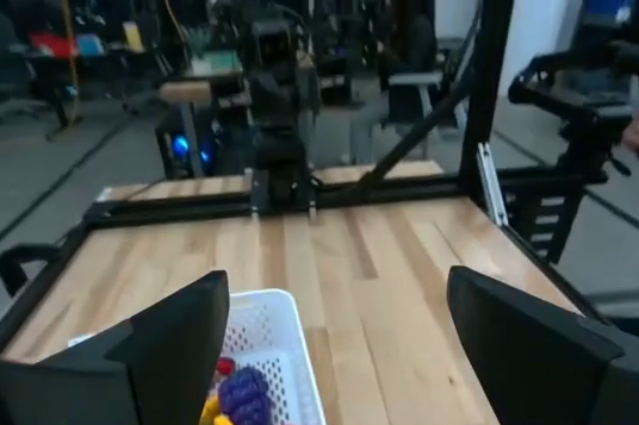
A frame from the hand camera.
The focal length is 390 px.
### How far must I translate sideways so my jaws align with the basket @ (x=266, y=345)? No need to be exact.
For the basket @ (x=266, y=345): 0.05 m to the left.

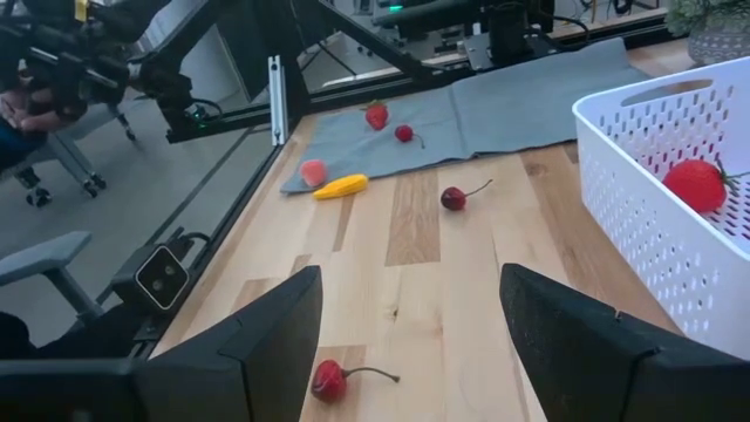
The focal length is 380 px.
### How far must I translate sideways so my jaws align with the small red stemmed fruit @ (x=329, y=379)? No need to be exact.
For the small red stemmed fruit @ (x=329, y=379): 0.04 m to the left.

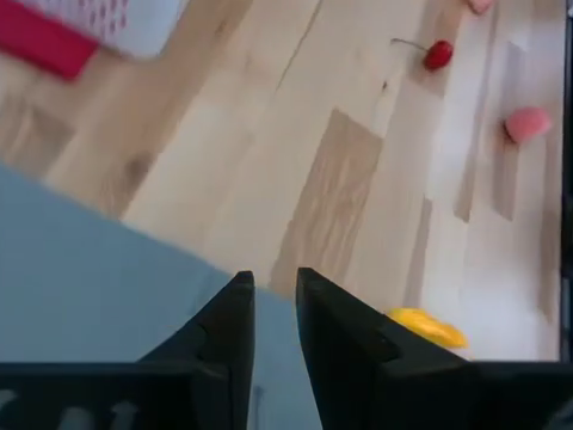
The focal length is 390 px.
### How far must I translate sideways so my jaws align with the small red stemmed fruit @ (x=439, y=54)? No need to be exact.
For the small red stemmed fruit @ (x=439, y=54): 0.17 m to the right.

